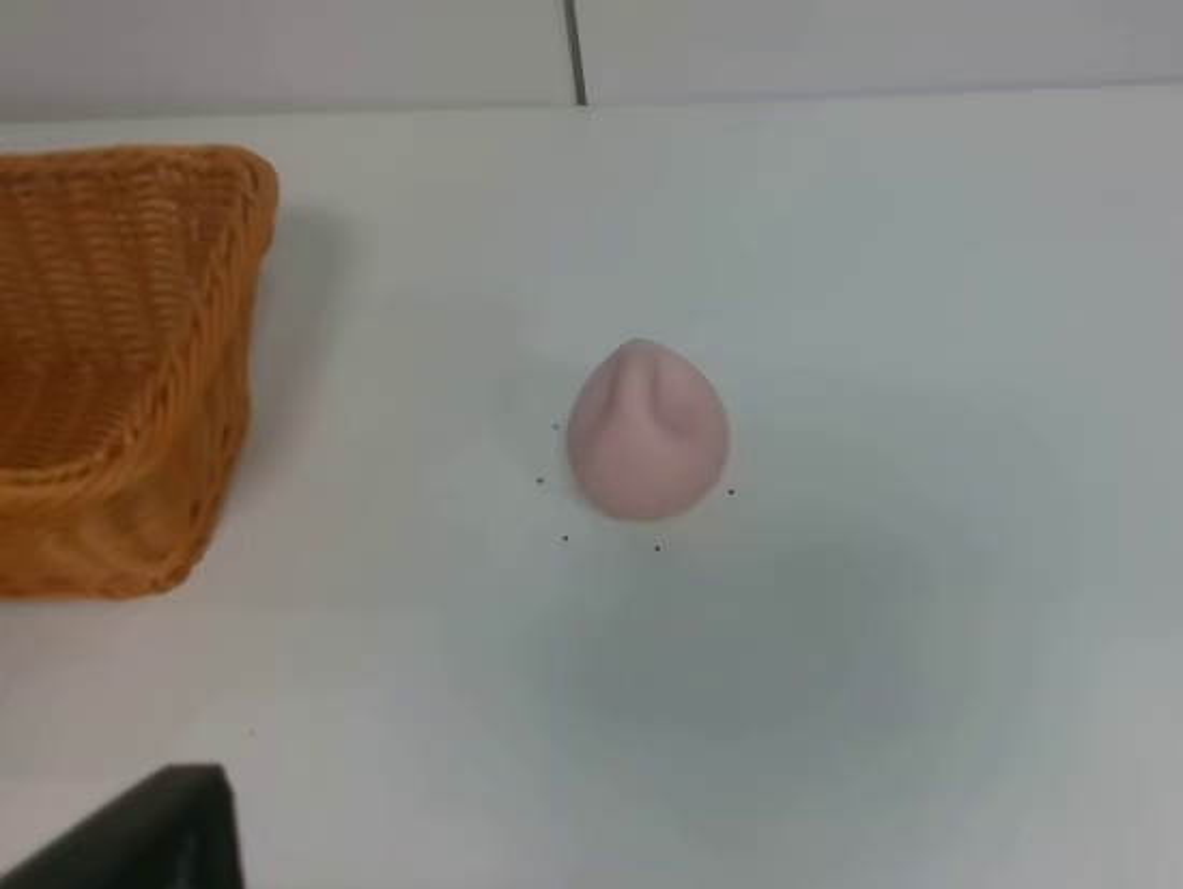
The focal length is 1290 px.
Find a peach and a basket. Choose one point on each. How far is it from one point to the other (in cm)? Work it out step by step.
Peach: at (648, 431), depth ≈ 48.2 cm
Basket: at (119, 354), depth ≈ 57.3 cm
Offset across the image ≈ 23.8 cm
Depth offset = 57.3 - 48.2 = 9.1 cm
Straight-line distance = √(offset across the image² + depth offset²) = √(23.8² + 9.1²) = 25.5 cm
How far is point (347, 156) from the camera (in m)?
0.686
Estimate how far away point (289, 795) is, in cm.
43.2
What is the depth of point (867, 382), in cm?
54.1
